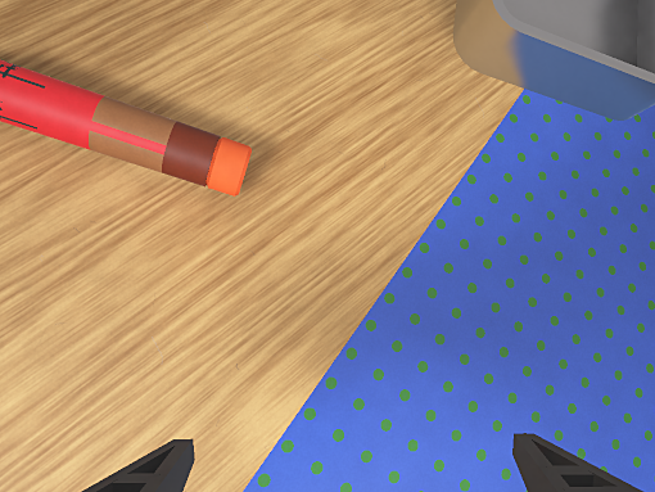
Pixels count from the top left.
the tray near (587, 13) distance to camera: 234 millimetres
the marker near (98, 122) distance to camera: 155 millimetres
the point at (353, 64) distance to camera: 200 millimetres
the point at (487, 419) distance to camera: 183 millimetres
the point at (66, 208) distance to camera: 163 millimetres
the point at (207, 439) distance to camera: 159 millimetres
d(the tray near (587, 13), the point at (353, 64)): 119 millimetres
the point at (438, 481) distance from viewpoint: 173 millimetres
